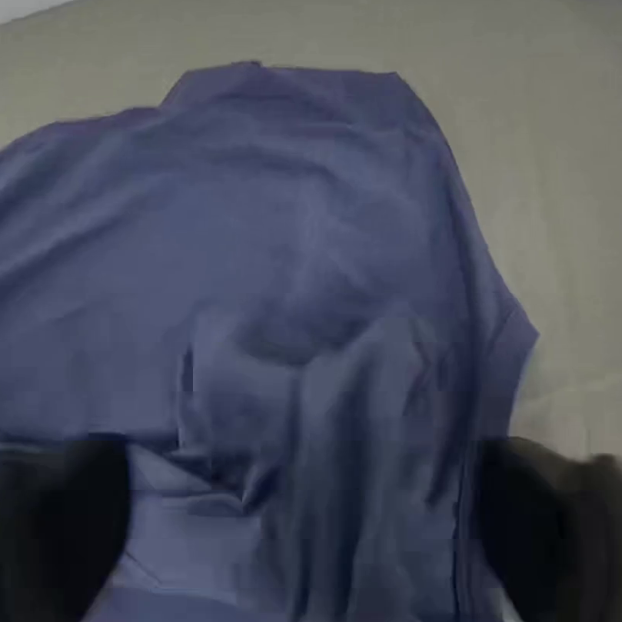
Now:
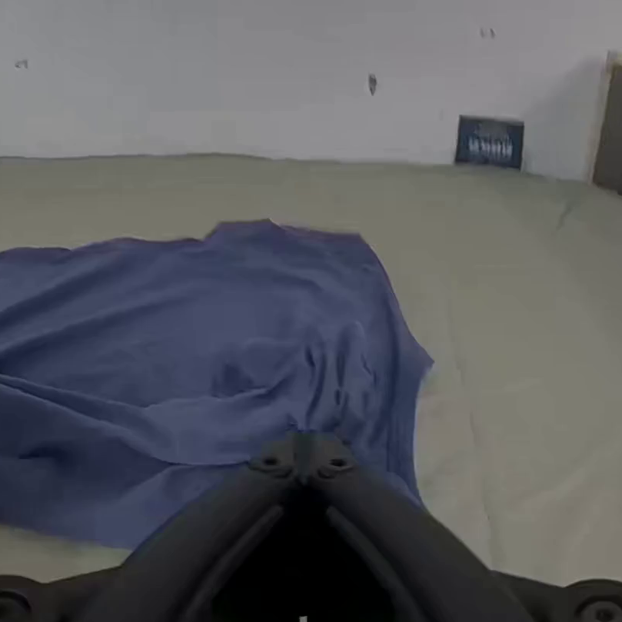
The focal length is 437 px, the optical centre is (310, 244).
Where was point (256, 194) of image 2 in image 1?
[250, 18]
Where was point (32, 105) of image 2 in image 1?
out of view
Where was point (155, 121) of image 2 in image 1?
out of view
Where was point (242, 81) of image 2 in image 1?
out of view
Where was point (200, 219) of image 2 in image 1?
[164, 73]
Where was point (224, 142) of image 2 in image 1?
out of view
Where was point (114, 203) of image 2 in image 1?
[66, 64]
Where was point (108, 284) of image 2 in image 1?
[32, 203]
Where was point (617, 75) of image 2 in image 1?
out of view
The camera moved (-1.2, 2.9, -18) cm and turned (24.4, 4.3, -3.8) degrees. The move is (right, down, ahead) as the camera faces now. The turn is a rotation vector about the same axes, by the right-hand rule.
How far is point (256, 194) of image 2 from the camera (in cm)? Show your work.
Same point in image 1: (250, 18)
Lens distortion: too large to triangulate
Estimated depth ≈ 75.4 cm
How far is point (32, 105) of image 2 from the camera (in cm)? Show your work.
Same point in image 1: out of view, so can't triangulate
Estimated depth ≈ 105.6 cm
